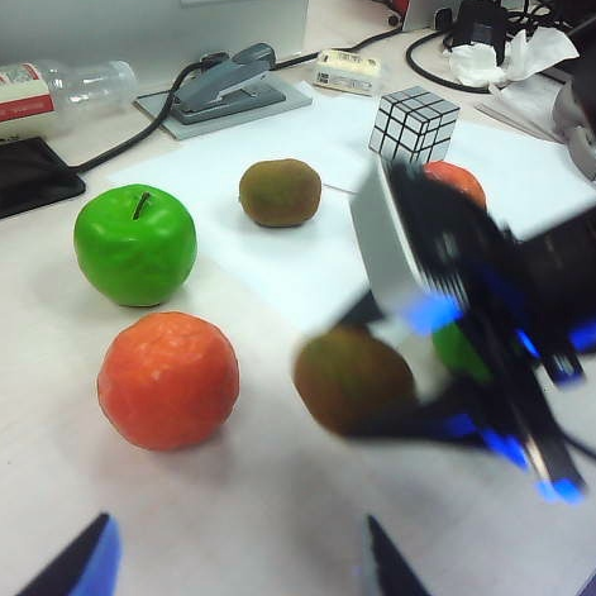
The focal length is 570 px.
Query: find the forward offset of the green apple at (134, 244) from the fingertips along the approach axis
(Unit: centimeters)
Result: 26.7 centimeters.
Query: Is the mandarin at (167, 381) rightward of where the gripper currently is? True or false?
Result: False.
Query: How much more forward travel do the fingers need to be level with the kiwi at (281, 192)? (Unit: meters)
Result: 0.381 meters.
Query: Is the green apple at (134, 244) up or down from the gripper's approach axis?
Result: Down.
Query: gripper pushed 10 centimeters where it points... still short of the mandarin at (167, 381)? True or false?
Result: True.
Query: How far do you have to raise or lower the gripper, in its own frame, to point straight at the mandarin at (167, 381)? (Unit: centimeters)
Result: 9.9 centimeters down.
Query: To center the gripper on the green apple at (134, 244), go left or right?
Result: Left.
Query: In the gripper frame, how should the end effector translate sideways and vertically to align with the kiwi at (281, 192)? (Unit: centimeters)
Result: 0.3 centimeters left and 7.4 centimeters down.
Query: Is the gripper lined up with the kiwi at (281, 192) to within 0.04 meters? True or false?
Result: False.
